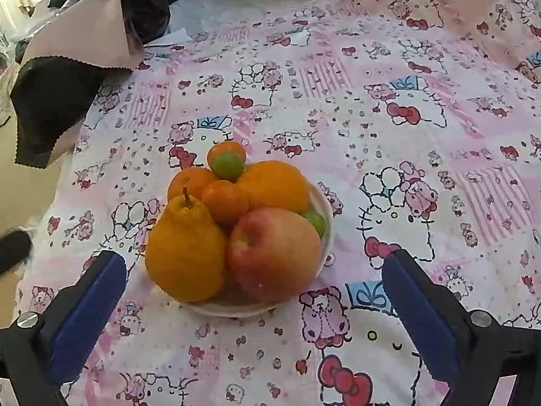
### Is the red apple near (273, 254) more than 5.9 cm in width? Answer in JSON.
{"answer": true}

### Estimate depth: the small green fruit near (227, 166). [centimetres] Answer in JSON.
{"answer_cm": 33.7}

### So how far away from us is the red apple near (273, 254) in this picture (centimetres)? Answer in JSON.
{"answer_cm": 23.2}

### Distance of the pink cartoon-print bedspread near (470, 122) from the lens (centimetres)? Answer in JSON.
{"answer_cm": 37.2}

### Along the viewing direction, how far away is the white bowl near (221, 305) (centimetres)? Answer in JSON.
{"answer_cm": 26.9}

